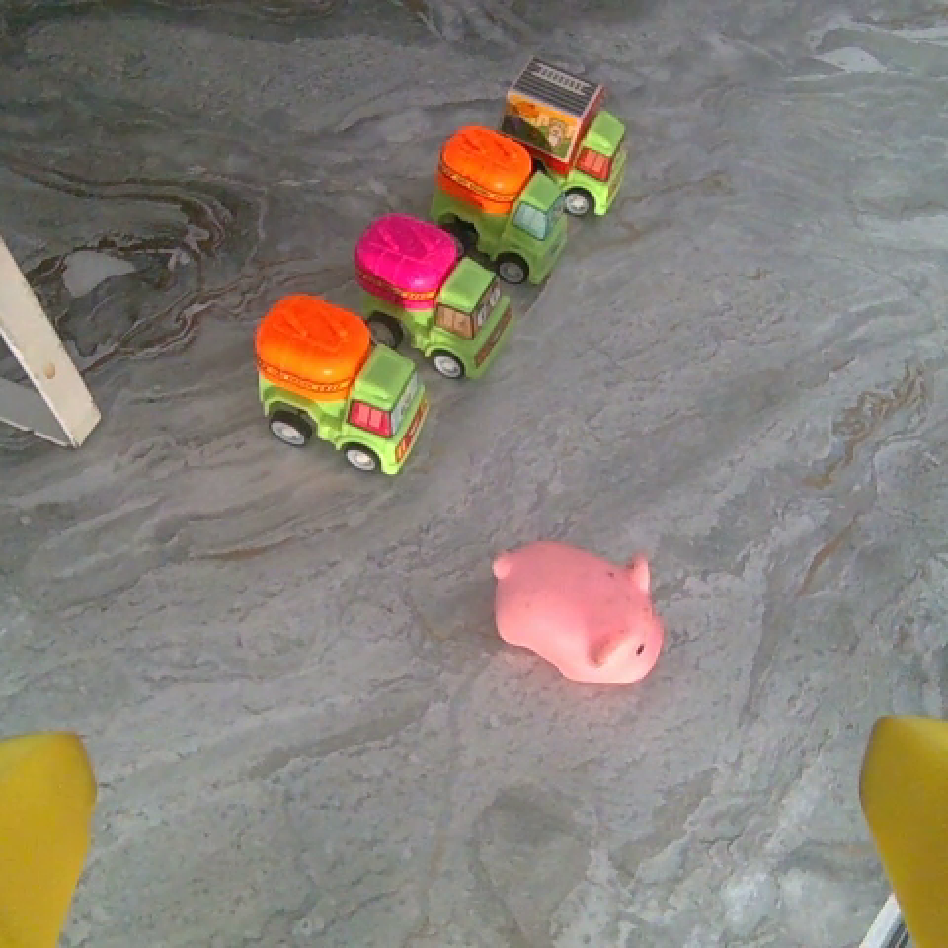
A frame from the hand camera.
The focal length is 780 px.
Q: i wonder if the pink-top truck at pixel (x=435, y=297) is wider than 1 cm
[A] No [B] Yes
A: B
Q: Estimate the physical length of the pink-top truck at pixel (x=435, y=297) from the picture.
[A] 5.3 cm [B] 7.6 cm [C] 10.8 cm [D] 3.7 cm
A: A
